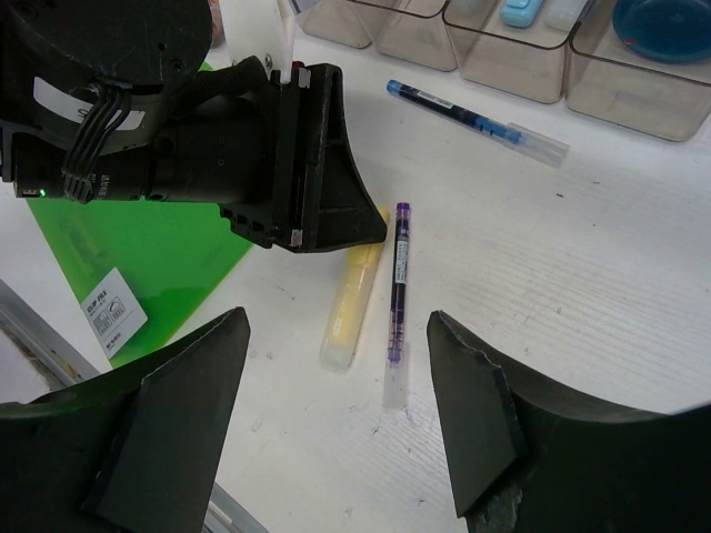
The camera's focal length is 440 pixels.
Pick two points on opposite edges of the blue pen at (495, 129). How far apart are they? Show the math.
True span: about 14.0 cm
Opposite edges: (386, 86), (564, 157)
Span in the image = sqrt((564 - 386)^2 + (157 - 86)^2) = 192 px
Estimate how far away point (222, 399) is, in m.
0.124
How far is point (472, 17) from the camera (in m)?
0.319
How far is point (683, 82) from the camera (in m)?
0.207
